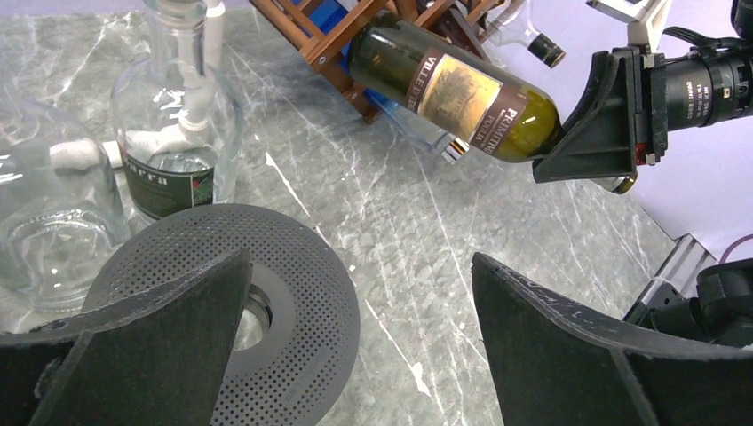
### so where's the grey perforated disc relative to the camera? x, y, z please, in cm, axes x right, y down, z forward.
(-6.6, 11.9, 28.1)

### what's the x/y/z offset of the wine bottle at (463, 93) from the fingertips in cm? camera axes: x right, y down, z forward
(8.5, -12.5, 19.0)

